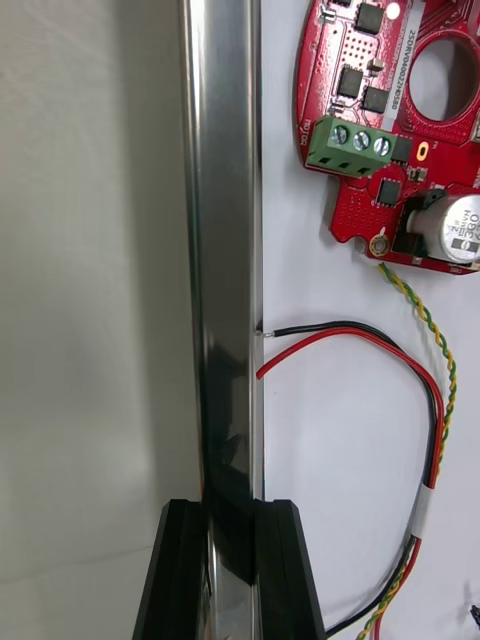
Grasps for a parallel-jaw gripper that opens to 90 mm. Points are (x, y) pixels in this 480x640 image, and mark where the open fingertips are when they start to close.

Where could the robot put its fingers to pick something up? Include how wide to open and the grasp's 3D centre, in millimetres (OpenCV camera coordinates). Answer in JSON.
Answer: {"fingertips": [[244, 147], [442, 144]], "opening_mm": 61, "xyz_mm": [32, -47, 106]}

